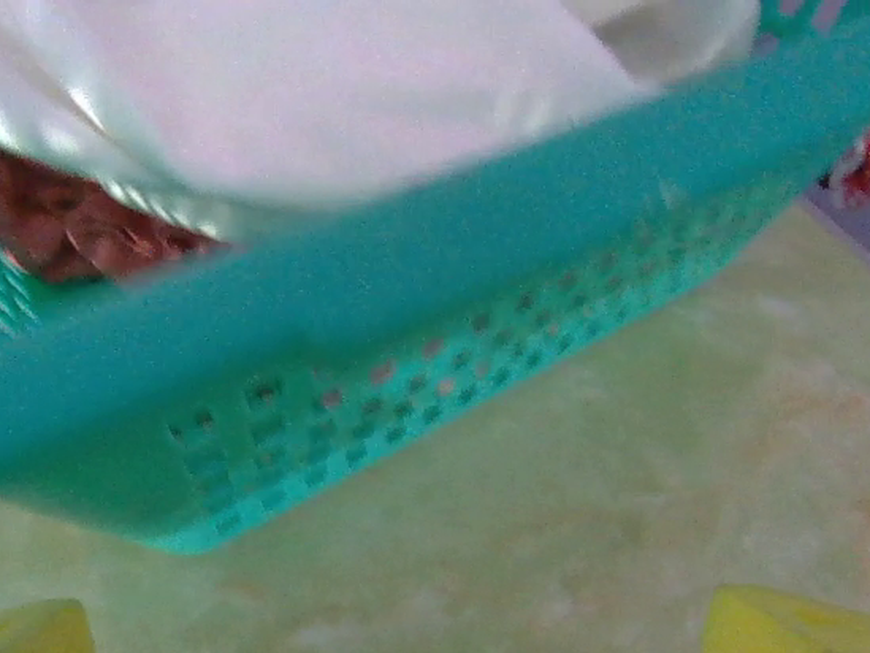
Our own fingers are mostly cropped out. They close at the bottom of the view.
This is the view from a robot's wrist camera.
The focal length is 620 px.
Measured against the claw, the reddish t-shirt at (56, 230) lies left.
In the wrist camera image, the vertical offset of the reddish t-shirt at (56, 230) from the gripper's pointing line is 1.4 inches up.
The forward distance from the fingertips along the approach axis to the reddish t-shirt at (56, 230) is 4.5 inches.
